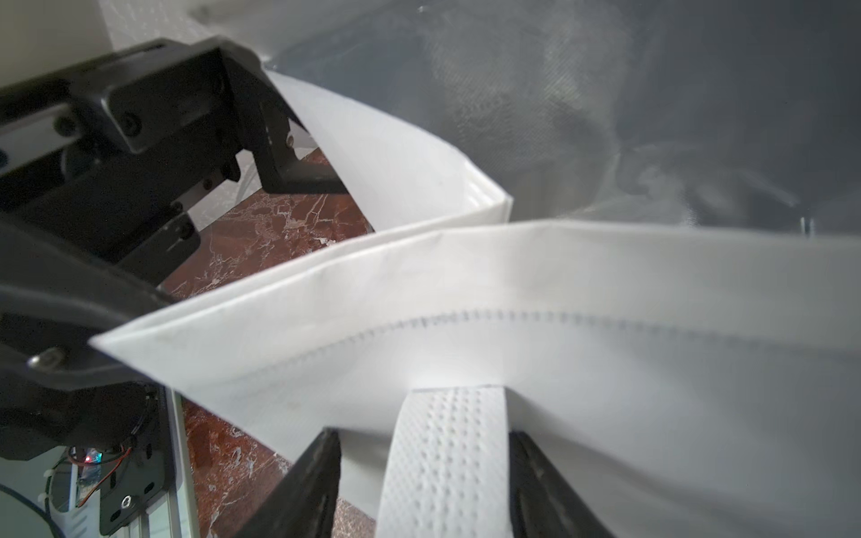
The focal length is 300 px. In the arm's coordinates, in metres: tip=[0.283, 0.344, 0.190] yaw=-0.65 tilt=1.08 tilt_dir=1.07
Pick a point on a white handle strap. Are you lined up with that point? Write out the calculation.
White handle strap: pixel (445, 456)
Spot straight below the gripper: (422, 443)
Gap right in the image ≈ 0.012 m
Gap up in the image ≈ -0.006 m
Image right, in the arm's axes = (cos(yaw), sin(yaw)) = (cos(-0.65), sin(-0.65)) = (0.796, -0.605)
Image up, in the arm's axes = (-sin(yaw), cos(yaw)) = (0.605, 0.796)
Move = gap right × image right + gap up × image up = 0.012 × (0.796, -0.605) + (-0.006) × (0.605, 0.796) = (0.006, -0.012) m
Goal = tip + move = (0.283, 0.344) + (0.006, -0.012) = (0.289, 0.332) m
Length of the move = √(0.006² + (-0.012)²) = 0.013 m
Lined up (within 0.02 m)? 0.013 < 0.02, so yes
